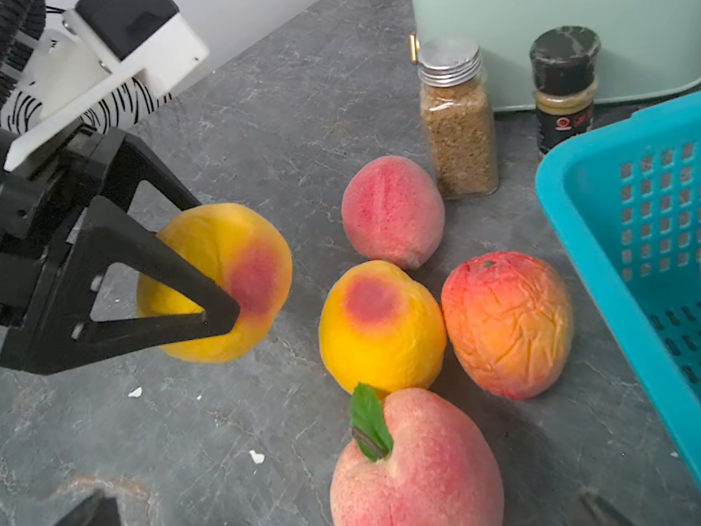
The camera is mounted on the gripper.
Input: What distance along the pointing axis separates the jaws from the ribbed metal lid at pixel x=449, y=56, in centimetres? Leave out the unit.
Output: 26.1
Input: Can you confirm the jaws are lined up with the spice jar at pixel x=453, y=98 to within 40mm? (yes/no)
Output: No.
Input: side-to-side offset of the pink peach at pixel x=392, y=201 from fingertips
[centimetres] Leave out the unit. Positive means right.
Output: 2.9
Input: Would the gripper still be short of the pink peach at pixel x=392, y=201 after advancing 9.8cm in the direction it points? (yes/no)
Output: Yes.
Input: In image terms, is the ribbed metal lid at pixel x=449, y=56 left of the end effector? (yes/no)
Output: No.
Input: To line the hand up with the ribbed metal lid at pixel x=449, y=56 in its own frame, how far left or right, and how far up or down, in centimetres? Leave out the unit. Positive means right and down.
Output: [6.8, -2.5]
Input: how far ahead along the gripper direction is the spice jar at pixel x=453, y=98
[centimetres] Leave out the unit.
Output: 25.9
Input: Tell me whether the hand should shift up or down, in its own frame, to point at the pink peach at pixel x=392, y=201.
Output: down
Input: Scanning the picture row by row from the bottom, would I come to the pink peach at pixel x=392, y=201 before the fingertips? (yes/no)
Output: No.
